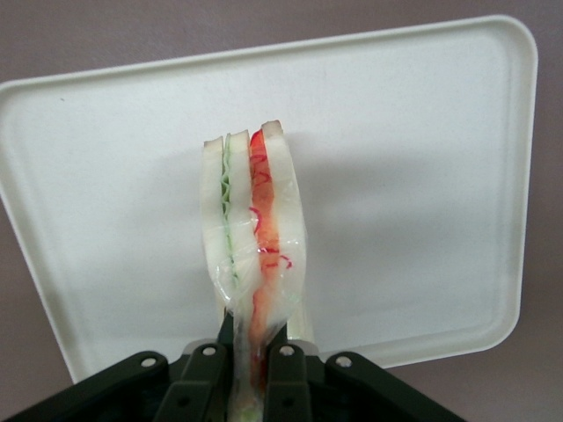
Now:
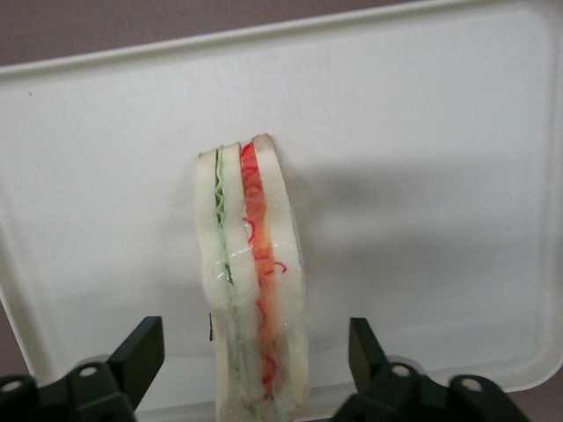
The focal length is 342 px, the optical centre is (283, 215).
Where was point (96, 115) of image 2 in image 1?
[121, 119]
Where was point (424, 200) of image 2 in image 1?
[403, 193]
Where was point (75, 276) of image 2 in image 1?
[100, 261]
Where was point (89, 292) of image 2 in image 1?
[112, 275]
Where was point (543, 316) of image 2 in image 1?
[500, 289]
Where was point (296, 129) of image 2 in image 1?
[297, 132]
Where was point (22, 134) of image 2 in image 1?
[54, 136]
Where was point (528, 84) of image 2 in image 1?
[488, 96]
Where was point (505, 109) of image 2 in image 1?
[470, 116]
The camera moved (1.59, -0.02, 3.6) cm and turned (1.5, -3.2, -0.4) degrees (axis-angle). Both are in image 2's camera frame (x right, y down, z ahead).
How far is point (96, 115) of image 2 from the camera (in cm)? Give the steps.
In image 1: (121, 119)
Lens distortion: small
Without the rotation = (121, 119) rotated by (-1.5, 3.2, 0.4) degrees = (145, 130)
Disparity in x = 145 − 96 = 49 px
Pixels from centre = 145 − 283 = -138 px
Depth = (focal length × move right − pixels from centre × move ahead) / disparity = (342 × 1.59 − (-138) × 3.6) / 49 = (543.78 − (-496.8)) / 49 = 1040.58 / 49 = 21.2 cm
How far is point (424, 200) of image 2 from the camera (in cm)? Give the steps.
In image 1: (403, 193)
Lens distortion: small
Without the rotation = (403, 193) rotated by (-1.5, 3.2, 0.4) degrees = (425, 203)
Disparity in y = 203 − 200 = 3 px, too small to triangulate
Estimated depth ≈ 22.3 cm
